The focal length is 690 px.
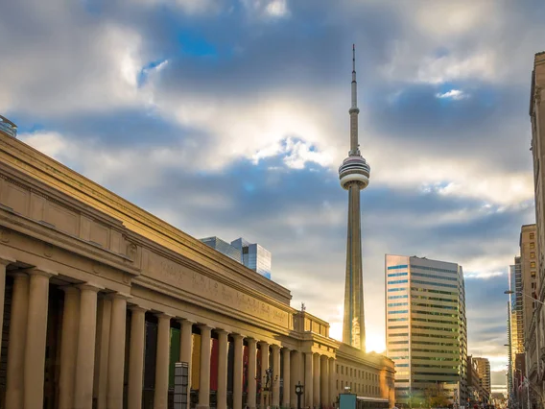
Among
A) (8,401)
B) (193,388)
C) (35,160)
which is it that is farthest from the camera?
(193,388)

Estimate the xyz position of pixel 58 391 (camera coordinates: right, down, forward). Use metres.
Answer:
(-15.96, 13.89, 51.10)

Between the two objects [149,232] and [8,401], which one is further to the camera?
[149,232]

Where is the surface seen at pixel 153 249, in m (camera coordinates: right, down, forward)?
(-11.25, 4.20, 64.67)

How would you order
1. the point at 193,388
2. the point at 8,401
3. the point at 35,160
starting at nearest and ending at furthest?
the point at 8,401
the point at 35,160
the point at 193,388

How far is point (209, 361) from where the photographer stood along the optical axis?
2975 inches

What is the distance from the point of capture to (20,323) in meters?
44.9

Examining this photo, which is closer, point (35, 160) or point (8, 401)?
point (8, 401)

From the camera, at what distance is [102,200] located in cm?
7060

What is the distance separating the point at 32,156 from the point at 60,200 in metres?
12.4

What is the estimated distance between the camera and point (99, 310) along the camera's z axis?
177 feet

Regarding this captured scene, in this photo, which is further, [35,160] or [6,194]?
[35,160]

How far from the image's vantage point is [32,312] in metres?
44.8

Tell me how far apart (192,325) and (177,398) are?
153 feet

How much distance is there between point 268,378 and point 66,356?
28960 mm

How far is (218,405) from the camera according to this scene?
78429 mm

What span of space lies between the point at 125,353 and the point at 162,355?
3946mm

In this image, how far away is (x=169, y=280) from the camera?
67236mm

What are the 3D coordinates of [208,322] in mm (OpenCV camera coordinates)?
(-7036, 12961, 75740)

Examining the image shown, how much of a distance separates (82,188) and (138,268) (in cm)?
1417

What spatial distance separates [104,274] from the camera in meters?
52.6

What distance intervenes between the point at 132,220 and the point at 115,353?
24732 millimetres

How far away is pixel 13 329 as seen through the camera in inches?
1751
